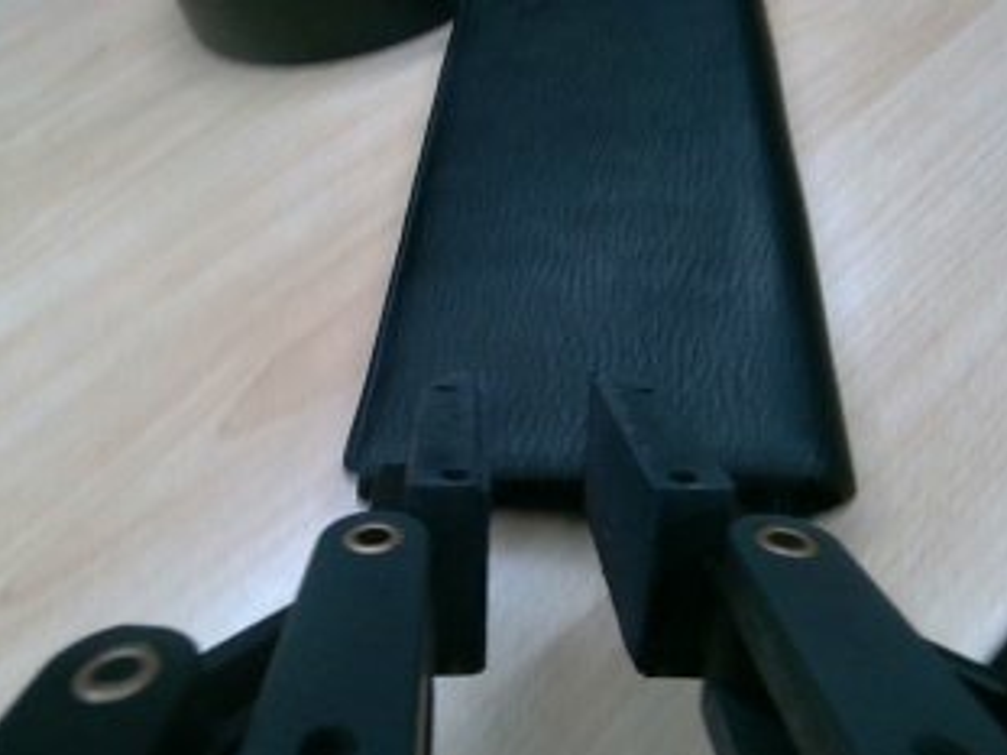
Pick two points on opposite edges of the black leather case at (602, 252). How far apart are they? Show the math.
Actual span ≈ 9.5 cm
Opposite edges: (401, 247), (809, 258)
Apparent span = √((809 - 401)² + (258 - 247)²) = 408 px
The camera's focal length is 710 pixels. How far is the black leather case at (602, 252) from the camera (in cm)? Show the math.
Distance = focal length × actual span / apparent span = 710 × 9.5 / 408 = 16.5 cm
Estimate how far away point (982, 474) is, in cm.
13.0
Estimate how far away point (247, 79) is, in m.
0.261
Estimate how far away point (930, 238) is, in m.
0.162
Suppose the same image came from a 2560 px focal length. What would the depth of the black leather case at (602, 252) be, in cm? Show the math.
Distance = focal length × actual span / apparent span = 2560 × 9.5 / 408 = 59.6 cm
